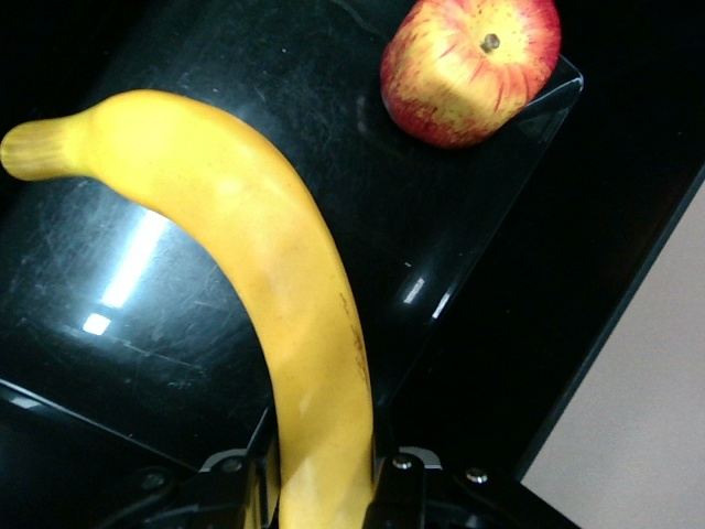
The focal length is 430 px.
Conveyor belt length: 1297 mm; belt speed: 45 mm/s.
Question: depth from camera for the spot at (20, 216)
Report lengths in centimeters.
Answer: 19.3 cm

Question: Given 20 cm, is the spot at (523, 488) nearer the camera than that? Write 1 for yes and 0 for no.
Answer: 1

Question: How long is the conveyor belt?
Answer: The conveyor belt is 1297 mm long.

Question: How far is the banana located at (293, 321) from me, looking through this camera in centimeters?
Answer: 12.7 cm

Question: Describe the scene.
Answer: A yellow banana is held between the dark jaws of a gripper at the bottom of the view. A red and yellow apple sits near the top on a glossy, scratched black surface. A plain pale area is visible at the lower right.

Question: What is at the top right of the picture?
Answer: It is a red and yellow apple.

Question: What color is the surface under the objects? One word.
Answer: Black

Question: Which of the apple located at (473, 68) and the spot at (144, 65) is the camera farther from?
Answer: the spot at (144, 65)

